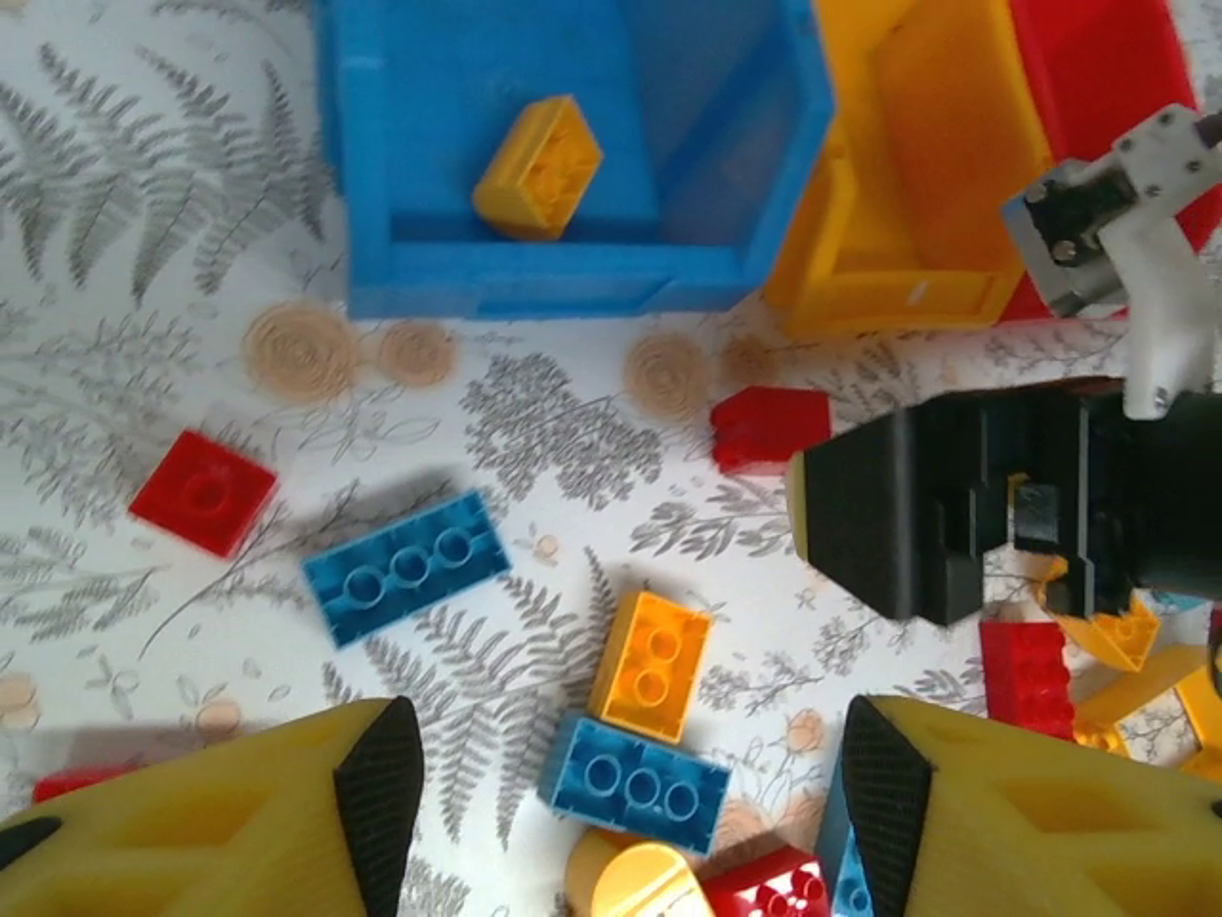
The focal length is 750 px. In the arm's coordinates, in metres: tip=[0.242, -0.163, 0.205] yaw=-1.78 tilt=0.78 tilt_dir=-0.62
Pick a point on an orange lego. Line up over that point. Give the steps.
Orange lego: at (539, 167)
Where the gripper would land: (433, 680)
Offset right in the image ~ 0.026 m
Offset up in the image ~ 0.193 m
Image right, in the arm's axes = (cos(yaw), sin(yaw)) = (cos(-1.78), sin(-1.78)) = (-0.208, -0.978)
Image up, in the arm's axes = (-sin(yaw), cos(yaw)) = (0.978, -0.208)
Move = offset right * image right + offset up * image up = 0.026 * (-0.208, -0.978) + 0.193 * (0.978, -0.208) = (0.183, -0.066) m
Goal = tip + move = (0.242, -0.163) + (0.183, -0.066) = (0.425, -0.229) m
Distance to move = sqrt(0.183**2 + (-0.066)**2) = 0.195 m
Lined up before the move (within 0.02 m)? 0.195 >= 0.02, so no
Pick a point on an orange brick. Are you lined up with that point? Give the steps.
Orange brick: at (650, 661)
Where the gripper would land: (433, 680)
Offset right in the image ~ 0.076 m
Offset up in the image ~ 0.006 m
Image right, in the arm's axes = (cos(yaw), sin(yaw)) = (cos(-1.78), sin(-1.78)) = (-0.208, -0.978)
Image up, in the arm's axes = (-sin(yaw), cos(yaw)) = (0.978, -0.208)
Move = offset right * image right + offset up * image up = 0.076 * (-0.208, -0.978) + 0.006 * (0.978, -0.208) = (-0.010, -0.076) m
Goal = tip + move = (0.242, -0.163) + (-0.010, -0.076) = (0.232, -0.239) m
Distance to move = sqrt((-0.010)**2 + (-0.076)**2) = 0.077 m
Lined up (within 0.02 m)? 0.077 >= 0.02, so no
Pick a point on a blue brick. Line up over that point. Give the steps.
Blue brick: at (634, 780)
Where the gripper would land: (433, 680)
Offset right in the image ~ 0.071 m
Offset up in the image ~ -0.035 m
Image right, in the arm's axes = (cos(yaw), sin(yaw)) = (cos(-1.78), sin(-1.78)) = (-0.208, -0.978)
Image up, in the arm's axes = (-sin(yaw), cos(yaw)) = (0.978, -0.208)
Move = offset right * image right + offset up * image up = 0.071 * (-0.208, -0.978) + (-0.035) * (0.978, -0.208) = (-0.049, -0.062) m
Goal = tip + move = (0.242, -0.163) + (-0.049, -0.062) = (0.193, -0.225) m
Distance to move = sqrt((-0.049)**2 + (-0.062)**2) = 0.079 m
Lined up before the move (within 0.02 m)? 0.079 >= 0.02, so no
